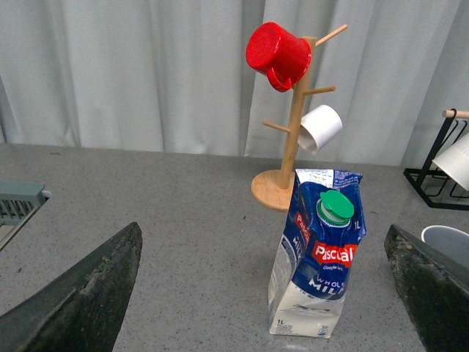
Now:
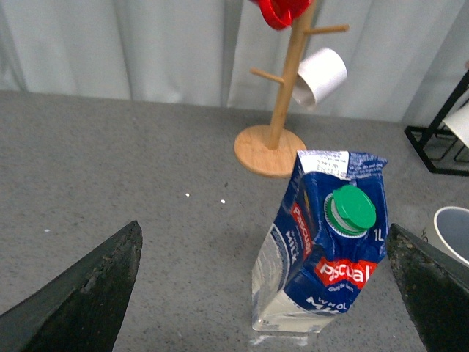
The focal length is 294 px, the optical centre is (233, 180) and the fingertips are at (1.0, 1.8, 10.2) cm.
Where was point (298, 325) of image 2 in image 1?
[309, 327]
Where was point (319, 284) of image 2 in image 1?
[316, 264]
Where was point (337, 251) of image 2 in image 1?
[327, 237]
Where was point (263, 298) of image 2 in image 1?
[277, 300]
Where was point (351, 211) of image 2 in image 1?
[334, 205]
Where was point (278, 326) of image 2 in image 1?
[292, 327]
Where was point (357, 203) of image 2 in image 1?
[339, 201]
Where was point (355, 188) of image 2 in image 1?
[338, 192]
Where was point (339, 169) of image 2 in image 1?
[327, 181]
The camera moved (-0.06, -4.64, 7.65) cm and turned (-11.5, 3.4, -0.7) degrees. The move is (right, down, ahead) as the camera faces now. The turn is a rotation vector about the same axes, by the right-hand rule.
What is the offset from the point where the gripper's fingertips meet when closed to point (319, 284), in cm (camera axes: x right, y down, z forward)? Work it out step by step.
Same point in image 1: (316, 264)
Lens distortion: small
Without the rotation = (316, 264) rotated by (11.5, -3.4, 0.7) degrees = (294, 203)
Disparity in y = 203 − 284 = -81 px
Pixels from centre = 203 − 180 = 23 px
Depth = (focal length × move down − pixels from centre × move ahead) ÷ disparity = (294 × (-4.64) − 23 × 7.65) ÷ (-81) = (-1364.16 − 175.95) ÷ (-81) = -1540.11 ÷ (-81) = 19.0 cm
Right of the camera = (x − centre x) × depth ÷ focal length = (319 − 233) × 19.0 ÷ 294 = 5.6 cm
Down from the camera = (y − centre y) × depth ÷ focal length = (284 − 180) × 19.0 ÷ 294 = 6.7 cm
From the fingertips = (right, down, depth) − fingertips = (5.6, 6.7, 19.0) − (1.0, 1.8, 10.2) = (4.6, 4.9, 8.8) cm
Is that point where the fingertips would close? no
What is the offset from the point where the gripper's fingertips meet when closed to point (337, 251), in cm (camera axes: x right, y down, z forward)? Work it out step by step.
Same point in image 1: (327, 237)
Lens distortion: small
Without the rotation = (327, 237) rotated by (11.5, -3.4, 0.7) degrees = (306, 178)
Disparity in y = 178 − 251 = -73 px
Pixels from centre = 178 − 180 = -2 px
Depth = (focal length × move down − pixels from centre × move ahead) ÷ disparity = (294 × (-4.64) − (-2) × 7.65) ÷ (-73) = (-1364.16 − (-15.3)) ÷ (-73) = -1348.86 ÷ (-73) = 18.5 cm
Right of the camera = (x − centre x) × depth ÷ focal length = (337 − 233) × 18.5 ÷ 294 = 6.5 cm
Down from the camera = (y − centre y) × depth ÷ focal length = (251 − 180) × 18.5 ÷ 294 = 4.5 cm
From the fingertips = (right, down, depth) − fingertips = (6.5, 4.5, 18.5) − (1.0, 1.8, 10.2) = (5.5, 2.7, 8.3) cm
Is that point where the fingertips would close? no
